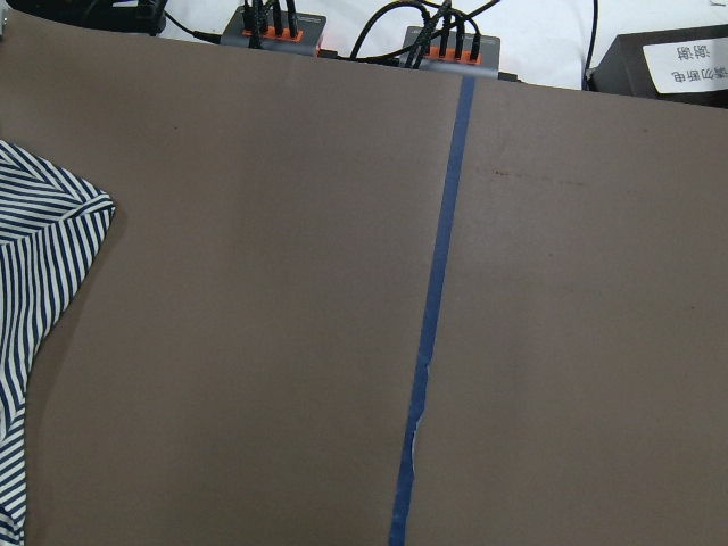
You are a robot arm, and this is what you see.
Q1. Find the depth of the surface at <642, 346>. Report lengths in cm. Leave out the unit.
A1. 35

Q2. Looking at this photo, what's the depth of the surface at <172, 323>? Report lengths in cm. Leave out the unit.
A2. 37

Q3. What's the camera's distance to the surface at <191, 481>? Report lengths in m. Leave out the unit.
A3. 0.34

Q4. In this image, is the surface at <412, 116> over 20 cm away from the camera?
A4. yes

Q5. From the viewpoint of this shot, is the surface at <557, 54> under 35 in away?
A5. yes

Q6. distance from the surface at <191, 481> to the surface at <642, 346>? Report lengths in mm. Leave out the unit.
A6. 310

